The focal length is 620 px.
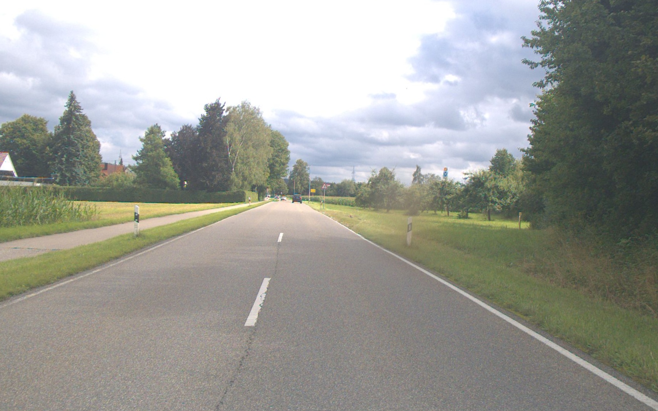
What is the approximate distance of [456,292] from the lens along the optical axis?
9862mm

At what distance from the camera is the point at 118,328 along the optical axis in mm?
7074

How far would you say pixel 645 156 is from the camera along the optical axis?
615 inches

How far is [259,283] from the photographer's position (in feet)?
34.7

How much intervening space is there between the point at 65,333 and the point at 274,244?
11.3m

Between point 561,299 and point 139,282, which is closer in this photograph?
point 561,299

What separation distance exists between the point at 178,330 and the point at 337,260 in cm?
750

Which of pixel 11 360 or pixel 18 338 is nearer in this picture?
pixel 11 360

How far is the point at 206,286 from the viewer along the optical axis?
1009 centimetres

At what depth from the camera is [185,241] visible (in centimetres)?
1837

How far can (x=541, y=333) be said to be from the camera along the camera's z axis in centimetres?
696

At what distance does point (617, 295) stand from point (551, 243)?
11411mm

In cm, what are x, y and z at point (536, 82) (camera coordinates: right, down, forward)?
(626, -356, 1856)

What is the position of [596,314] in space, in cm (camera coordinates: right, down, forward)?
(357, 139, 824)

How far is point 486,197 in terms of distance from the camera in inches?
2939

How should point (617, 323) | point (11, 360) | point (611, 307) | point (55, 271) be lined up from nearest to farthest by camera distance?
point (11, 360) → point (617, 323) → point (611, 307) → point (55, 271)

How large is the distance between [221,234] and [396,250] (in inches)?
267

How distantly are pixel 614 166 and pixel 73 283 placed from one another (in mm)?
13253

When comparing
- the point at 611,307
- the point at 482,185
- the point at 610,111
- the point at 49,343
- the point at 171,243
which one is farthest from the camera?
the point at 482,185

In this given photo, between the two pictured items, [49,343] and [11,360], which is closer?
[11,360]

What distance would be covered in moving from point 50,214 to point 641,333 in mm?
26681

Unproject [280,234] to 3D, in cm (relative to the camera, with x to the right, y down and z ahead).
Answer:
(-170, 97, 2192)

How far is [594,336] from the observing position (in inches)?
265
